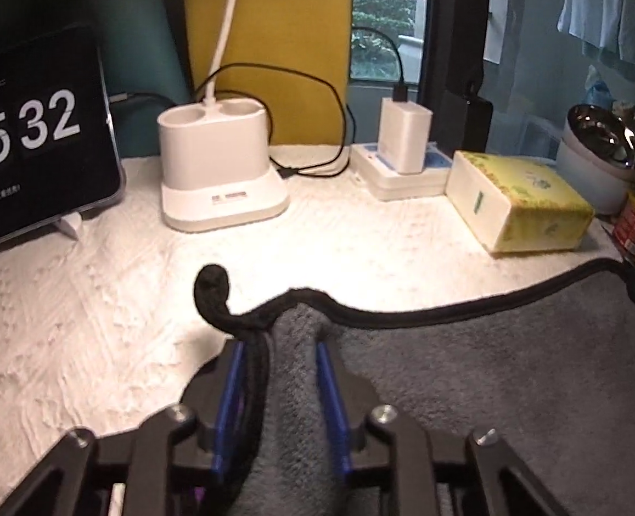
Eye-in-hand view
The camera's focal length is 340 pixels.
(1) So how far away from us is the tablet clock at 0,147 in this picture?
A: 117 mm
B: 177 mm
Solution: B: 177 mm
(2) So how far away from us is the grey towel at 499,390 in this picture?
A: 244 mm
B: 147 mm
C: 88 mm
D: 405 mm
Solution: B: 147 mm
(3) So how far away from us is the spot at 268,278 in this picture?
A: 323 mm
B: 208 mm
Solution: B: 208 mm
(4) So how far away from us is the spot at 336,101 in this picture?
A: 168 mm
B: 288 mm
Solution: B: 288 mm
